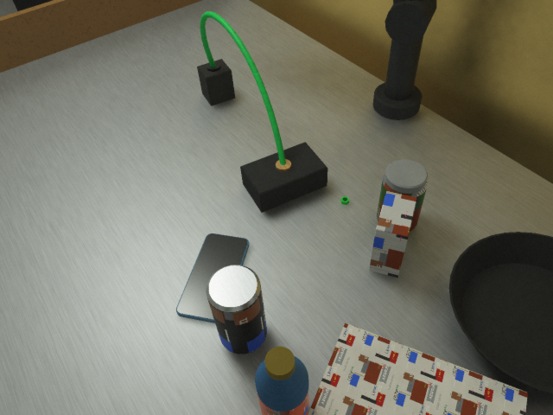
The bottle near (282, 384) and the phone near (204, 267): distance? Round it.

11 inches

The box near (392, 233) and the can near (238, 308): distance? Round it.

9 inches

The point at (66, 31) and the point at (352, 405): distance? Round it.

44 inches

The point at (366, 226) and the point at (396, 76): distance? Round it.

12 inches

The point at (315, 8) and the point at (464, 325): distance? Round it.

36 inches

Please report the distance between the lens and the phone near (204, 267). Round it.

28 inches

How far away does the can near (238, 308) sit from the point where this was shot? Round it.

21 inches

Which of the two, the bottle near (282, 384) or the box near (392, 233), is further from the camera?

the box

